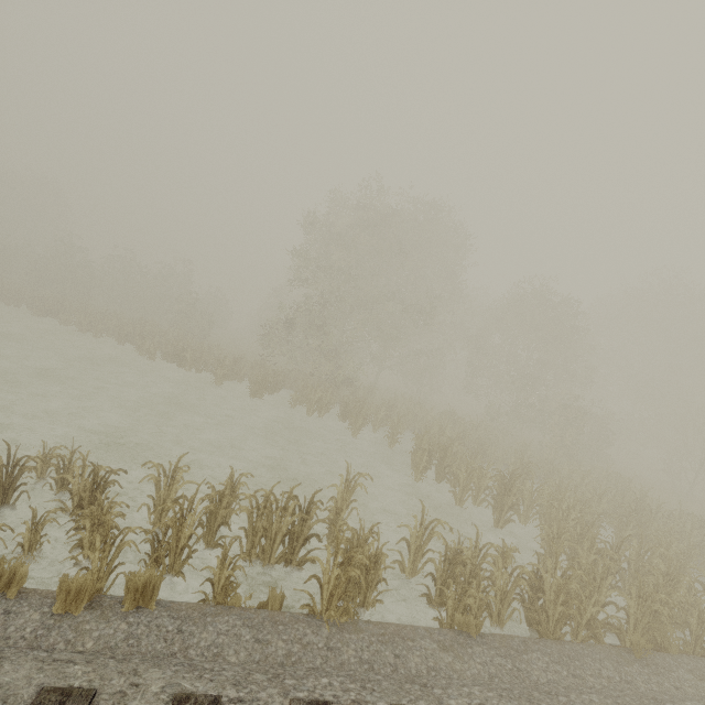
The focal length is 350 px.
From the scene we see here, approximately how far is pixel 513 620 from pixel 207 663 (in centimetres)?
662

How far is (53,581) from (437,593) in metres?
6.89

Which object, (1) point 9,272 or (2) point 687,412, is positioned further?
(1) point 9,272

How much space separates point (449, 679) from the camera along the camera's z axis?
16.1 ft

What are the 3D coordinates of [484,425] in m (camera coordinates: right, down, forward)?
(7.75, 4.31, 20.75)

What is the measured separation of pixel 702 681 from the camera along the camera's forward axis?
623 cm

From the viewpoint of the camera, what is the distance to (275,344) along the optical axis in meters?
23.6

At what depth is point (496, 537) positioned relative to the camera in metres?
11.2

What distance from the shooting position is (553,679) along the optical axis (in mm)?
5406

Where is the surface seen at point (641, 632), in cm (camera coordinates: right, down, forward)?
(579, 562, 706)

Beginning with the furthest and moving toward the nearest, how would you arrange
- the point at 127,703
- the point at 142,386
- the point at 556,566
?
1. the point at 142,386
2. the point at 556,566
3. the point at 127,703

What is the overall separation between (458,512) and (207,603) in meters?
9.01

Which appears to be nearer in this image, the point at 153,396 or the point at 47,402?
the point at 47,402

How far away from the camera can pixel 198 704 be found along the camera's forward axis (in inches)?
143

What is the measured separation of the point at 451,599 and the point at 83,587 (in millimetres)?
5802

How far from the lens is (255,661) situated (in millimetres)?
4445

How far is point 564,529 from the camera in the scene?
9.94 metres

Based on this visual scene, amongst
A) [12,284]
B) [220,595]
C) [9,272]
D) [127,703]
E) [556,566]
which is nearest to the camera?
[127,703]

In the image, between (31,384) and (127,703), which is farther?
(31,384)

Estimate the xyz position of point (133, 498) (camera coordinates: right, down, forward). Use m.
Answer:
(-5.32, 3.55, 8.57)

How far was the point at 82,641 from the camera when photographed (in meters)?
4.13

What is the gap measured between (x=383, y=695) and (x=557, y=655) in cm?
359

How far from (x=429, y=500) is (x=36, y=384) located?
52.1 ft
